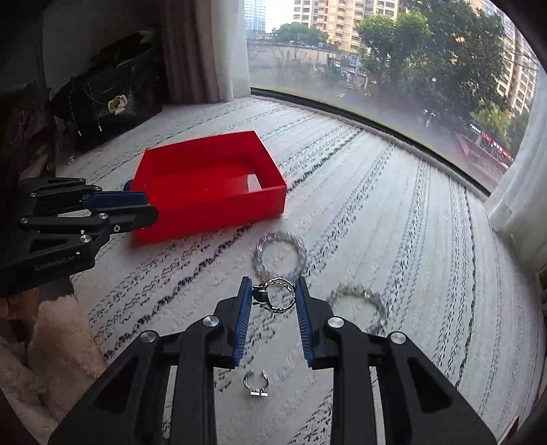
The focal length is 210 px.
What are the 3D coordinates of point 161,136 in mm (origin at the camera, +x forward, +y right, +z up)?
(464, -290, 241)

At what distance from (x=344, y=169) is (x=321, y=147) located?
8.9 centimetres

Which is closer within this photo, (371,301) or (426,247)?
(371,301)

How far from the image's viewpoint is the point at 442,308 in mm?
196

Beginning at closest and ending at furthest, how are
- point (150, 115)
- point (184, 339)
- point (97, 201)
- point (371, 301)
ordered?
1. point (184, 339)
2. point (97, 201)
3. point (371, 301)
4. point (150, 115)

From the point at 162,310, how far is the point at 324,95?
715mm

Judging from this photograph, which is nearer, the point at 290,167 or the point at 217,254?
the point at 217,254

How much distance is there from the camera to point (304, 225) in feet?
0.922

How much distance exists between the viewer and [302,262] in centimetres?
23.9

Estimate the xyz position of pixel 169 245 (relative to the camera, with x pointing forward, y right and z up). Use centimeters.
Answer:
(25.0, -13.3, -2.2)

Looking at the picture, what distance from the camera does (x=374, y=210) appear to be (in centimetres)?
30.8

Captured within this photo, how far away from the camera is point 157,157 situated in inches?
12.70

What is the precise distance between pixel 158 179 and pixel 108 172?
174 millimetres

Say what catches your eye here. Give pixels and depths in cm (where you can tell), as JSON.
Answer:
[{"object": "black handbag", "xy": [109, 92]}, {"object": "fluffy cream fabric", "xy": [58, 335]}, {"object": "loose open ring", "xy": [257, 383]}, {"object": "red box", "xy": [212, 212], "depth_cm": 24.3}]

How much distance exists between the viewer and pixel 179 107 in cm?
63.0

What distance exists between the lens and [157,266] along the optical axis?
0.228 metres

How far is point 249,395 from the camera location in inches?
5.71

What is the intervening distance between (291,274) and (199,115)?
0.574m
